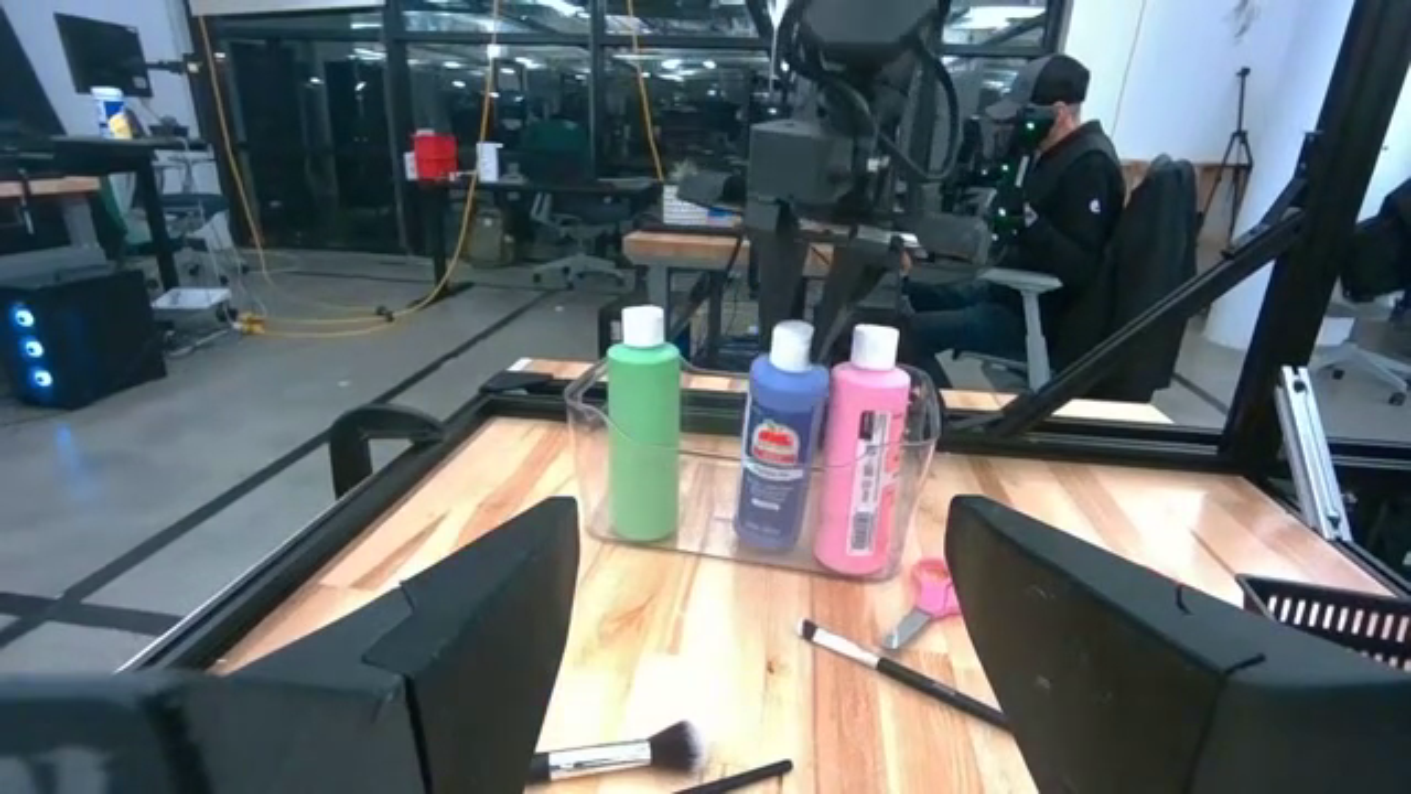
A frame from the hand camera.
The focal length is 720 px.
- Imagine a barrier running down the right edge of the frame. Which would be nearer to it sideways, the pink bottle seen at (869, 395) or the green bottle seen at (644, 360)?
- The pink bottle
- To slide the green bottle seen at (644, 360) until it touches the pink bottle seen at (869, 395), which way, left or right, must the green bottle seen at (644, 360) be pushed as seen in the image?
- Right
